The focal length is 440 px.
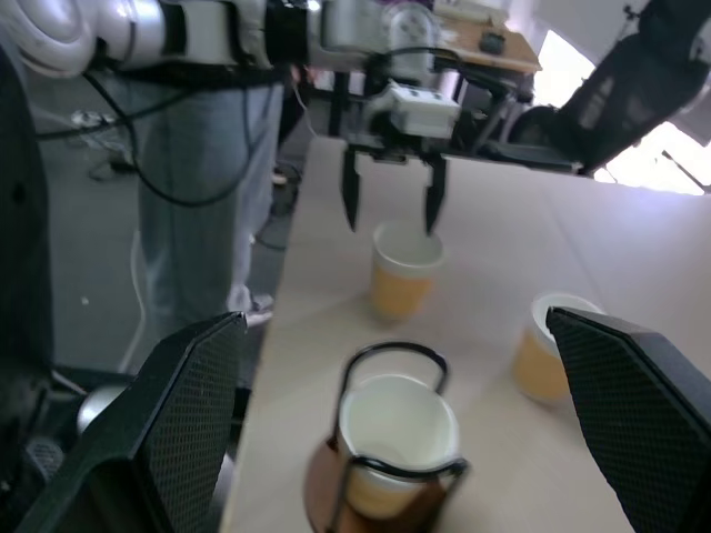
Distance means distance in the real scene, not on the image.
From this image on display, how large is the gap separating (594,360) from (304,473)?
0.963ft

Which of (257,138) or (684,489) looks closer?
(684,489)

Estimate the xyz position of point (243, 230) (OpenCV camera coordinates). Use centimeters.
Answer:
(-20.1, -6.9, 81.0)

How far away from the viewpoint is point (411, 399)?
0.297 meters

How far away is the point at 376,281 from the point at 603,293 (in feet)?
1.020

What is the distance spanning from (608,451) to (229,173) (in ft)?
2.273

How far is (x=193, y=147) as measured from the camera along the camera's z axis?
0.646m

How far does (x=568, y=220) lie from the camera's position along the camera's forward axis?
0.673 metres

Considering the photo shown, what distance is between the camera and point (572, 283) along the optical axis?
0.553 meters

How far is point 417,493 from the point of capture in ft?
0.895

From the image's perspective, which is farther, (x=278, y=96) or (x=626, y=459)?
(x=278, y=96)

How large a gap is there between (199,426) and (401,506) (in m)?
0.244

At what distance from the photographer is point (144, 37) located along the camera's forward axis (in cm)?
37.1

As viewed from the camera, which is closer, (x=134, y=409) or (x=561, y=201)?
(x=134, y=409)

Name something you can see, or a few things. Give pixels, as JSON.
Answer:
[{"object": "holder", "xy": [321, 485]}]

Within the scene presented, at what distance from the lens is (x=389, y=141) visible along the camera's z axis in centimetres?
39.6

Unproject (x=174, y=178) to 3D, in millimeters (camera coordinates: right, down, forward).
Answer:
(-273, -138, 672)

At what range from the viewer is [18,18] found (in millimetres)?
290
